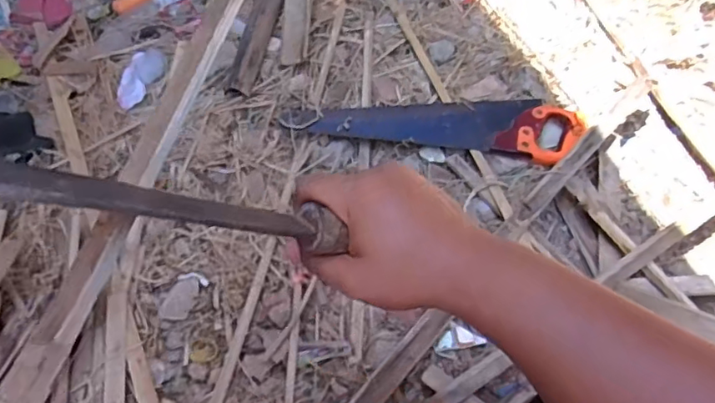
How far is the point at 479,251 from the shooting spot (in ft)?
1.10

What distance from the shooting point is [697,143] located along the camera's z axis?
38.19 inches

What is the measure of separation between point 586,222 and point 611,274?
3.86 inches

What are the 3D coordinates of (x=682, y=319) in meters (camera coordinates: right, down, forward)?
(0.446, 0.160, 0.759)

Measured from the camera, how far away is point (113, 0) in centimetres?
113.4

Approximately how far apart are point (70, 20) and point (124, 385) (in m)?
0.71

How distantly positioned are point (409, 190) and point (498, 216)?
1.805 feet

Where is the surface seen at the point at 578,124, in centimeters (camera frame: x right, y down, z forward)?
(36.9, -12.9, 91.8)

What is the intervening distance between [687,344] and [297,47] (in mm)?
852

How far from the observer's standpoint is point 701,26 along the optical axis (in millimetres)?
1022

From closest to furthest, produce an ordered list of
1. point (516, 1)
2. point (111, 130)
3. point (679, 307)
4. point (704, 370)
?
point (704, 370)
point (679, 307)
point (111, 130)
point (516, 1)

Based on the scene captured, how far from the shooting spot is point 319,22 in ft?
3.58

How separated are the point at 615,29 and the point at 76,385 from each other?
41.83 inches

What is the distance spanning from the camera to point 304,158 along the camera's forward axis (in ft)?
3.06

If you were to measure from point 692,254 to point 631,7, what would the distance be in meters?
0.51

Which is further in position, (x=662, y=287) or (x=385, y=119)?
(x=385, y=119)

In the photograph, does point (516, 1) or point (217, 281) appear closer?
point (217, 281)

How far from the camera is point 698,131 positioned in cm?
96.4

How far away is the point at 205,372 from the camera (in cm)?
81.6

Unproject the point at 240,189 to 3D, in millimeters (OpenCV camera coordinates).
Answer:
(-180, -21, 919)

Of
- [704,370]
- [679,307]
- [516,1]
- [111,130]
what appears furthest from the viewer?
[516,1]

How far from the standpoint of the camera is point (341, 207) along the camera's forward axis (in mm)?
346
